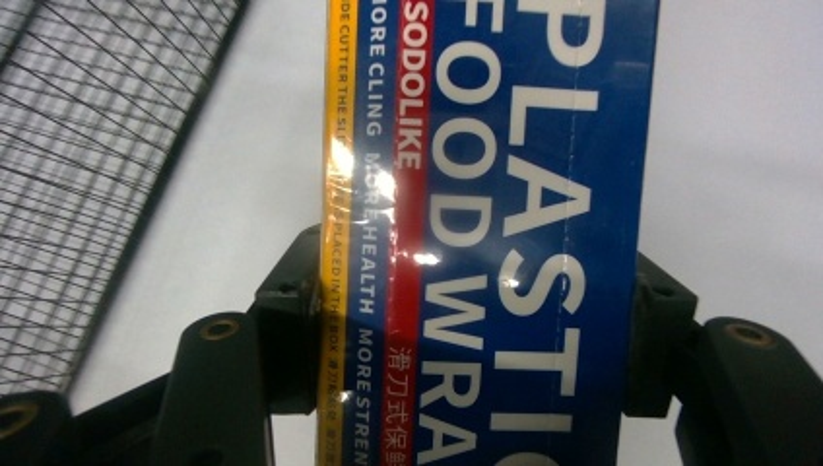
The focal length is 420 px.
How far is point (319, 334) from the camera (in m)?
0.064
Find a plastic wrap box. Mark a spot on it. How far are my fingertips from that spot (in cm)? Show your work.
Where the fingertips would meet: at (443, 265), depth ~ 11.2 cm
Plastic wrap box: at (486, 233), depth ~ 6.1 cm
Ahead = object depth - fingertip depth = 6.1 - 11.2 = -5.1 cm
Right of the fingertips ~ 0.2 cm
Down from the fingertips ~ -0.8 cm
Distance = sqrt(ahead**2 + right**2 + down**2) = sqrt((-5.1)**2 + 0.2**2 + (-0.8)**2) = 5.2 cm
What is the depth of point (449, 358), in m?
0.062
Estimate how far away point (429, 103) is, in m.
0.060
